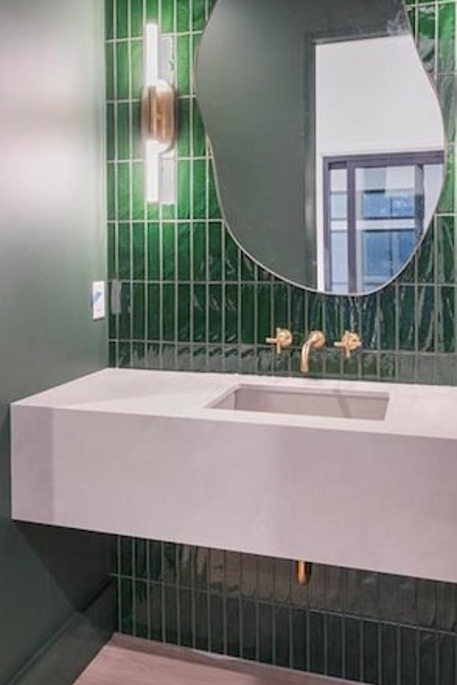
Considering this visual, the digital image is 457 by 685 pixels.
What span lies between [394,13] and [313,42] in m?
0.23

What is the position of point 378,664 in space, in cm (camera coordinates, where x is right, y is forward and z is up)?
(41, 208, -88)

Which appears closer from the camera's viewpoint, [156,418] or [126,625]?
[156,418]

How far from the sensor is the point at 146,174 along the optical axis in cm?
208

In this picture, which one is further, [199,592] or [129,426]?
[199,592]

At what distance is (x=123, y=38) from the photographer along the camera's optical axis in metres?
2.05

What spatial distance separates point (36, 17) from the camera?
1680 mm

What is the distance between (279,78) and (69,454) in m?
1.19

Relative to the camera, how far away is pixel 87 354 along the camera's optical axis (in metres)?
2.08

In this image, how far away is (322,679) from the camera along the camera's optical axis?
2.12 m

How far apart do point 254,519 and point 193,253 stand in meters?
0.86

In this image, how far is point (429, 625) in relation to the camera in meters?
2.02

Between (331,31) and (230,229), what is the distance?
2.08ft

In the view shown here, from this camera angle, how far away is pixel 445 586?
1989 millimetres

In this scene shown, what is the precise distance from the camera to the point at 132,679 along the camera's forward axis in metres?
2.09

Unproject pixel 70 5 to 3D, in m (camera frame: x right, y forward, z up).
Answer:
(-0.46, 1.85, 0.97)

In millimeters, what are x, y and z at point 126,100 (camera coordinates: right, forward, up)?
(-323, 2074, 769)

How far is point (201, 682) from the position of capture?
2090 mm

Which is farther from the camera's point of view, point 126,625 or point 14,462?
point 126,625

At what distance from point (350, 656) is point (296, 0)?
1.88 m

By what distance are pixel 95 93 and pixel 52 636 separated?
1565mm
